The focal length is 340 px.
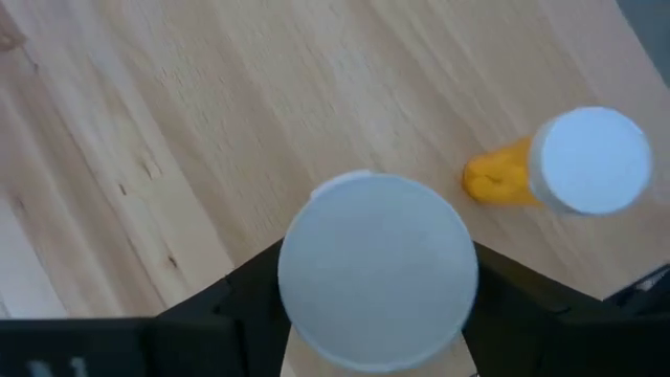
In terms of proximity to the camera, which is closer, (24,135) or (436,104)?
(436,104)

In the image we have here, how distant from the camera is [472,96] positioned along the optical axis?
0.14 metres

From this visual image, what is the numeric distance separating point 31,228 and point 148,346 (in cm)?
35.9

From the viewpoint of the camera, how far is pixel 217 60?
0.964 feet

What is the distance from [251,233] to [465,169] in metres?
0.09

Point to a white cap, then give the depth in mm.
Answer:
[377, 271], 74 mm

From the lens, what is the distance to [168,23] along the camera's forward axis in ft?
0.97

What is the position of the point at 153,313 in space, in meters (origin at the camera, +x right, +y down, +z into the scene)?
(-0.160, 0.107, 0.288)

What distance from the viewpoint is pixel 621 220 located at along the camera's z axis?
0.449 feet

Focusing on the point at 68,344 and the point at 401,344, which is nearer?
the point at 68,344

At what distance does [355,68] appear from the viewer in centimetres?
14.1

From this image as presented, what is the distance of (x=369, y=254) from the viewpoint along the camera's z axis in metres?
0.07

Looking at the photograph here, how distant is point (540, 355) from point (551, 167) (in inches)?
1.75

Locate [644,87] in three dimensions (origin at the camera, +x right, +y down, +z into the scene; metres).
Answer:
(0.125, -0.042, 0.138)

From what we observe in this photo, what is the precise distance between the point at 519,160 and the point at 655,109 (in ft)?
0.31

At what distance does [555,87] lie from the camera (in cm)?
13.9

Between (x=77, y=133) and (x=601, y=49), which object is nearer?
(x=601, y=49)

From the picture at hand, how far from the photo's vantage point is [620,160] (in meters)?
0.08
